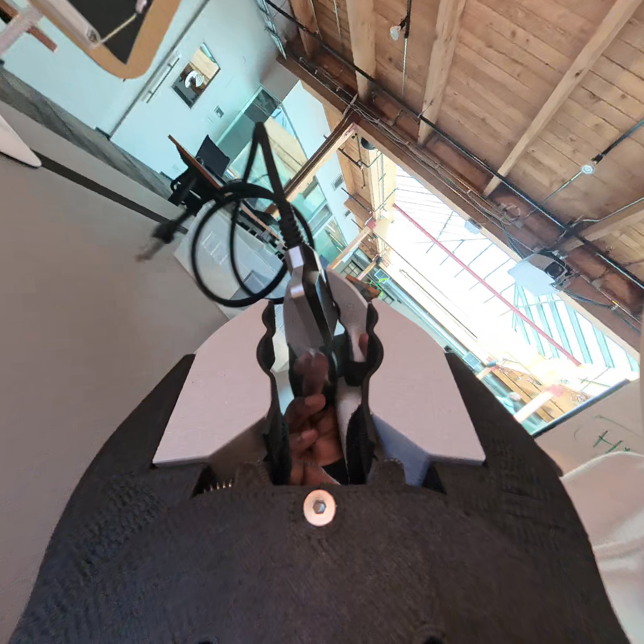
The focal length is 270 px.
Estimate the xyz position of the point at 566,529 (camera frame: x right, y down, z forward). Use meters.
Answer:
(0.045, 0.038, 0.050)

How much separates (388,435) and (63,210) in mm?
415

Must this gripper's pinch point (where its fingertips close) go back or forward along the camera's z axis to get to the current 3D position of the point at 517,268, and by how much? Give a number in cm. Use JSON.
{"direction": "forward", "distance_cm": 336.0}

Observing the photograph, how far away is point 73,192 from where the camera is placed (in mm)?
354

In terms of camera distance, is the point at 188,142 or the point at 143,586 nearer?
the point at 143,586

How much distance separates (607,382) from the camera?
425.4cm

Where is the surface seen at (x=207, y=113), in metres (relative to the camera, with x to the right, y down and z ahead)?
(-1.976, -3.591, 4.646)

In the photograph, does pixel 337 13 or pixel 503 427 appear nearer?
pixel 503 427

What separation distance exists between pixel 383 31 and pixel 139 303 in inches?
189.63

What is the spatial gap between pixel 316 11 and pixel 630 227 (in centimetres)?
497.2

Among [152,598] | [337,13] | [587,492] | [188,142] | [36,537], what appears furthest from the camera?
[188,142]

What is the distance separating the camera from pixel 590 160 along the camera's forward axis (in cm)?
267.3

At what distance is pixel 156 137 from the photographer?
4349mm

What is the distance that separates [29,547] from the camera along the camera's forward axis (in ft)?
0.340

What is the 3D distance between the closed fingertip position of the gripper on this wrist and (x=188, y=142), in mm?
6094

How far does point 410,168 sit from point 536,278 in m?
2.425

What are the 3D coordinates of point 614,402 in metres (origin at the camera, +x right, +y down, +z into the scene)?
(0.582, 0.160, 0.536)

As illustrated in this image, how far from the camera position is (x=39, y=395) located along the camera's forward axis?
0.146m

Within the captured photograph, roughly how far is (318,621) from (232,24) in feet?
19.812

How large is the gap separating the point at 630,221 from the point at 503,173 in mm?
1348

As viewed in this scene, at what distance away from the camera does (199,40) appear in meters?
3.842

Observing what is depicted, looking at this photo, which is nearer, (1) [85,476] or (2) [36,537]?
(1) [85,476]

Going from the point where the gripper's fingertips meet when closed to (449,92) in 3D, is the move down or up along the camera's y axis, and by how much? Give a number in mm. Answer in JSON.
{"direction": "up", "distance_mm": 2817}

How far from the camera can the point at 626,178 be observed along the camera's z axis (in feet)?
8.349

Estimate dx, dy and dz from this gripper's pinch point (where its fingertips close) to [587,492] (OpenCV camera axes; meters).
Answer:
(0.227, 0.155, 0.087)

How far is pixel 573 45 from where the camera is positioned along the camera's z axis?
211.4 cm

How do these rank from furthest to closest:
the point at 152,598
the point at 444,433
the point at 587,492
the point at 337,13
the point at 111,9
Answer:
the point at 337,13
the point at 111,9
the point at 587,492
the point at 444,433
the point at 152,598
